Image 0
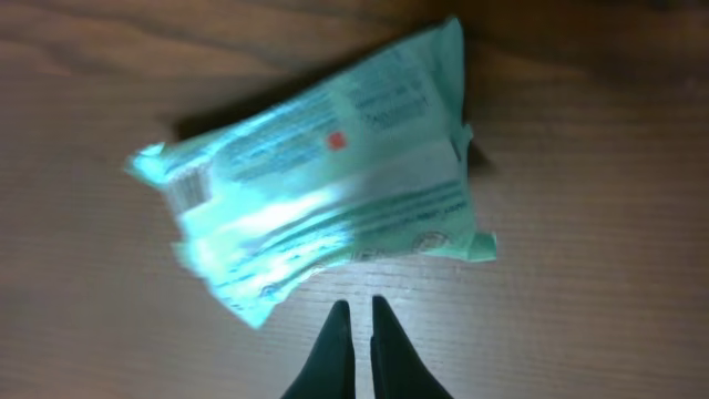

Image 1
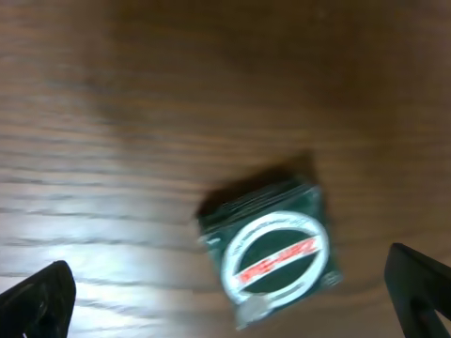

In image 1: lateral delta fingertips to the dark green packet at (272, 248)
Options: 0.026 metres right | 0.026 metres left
0.026 metres right
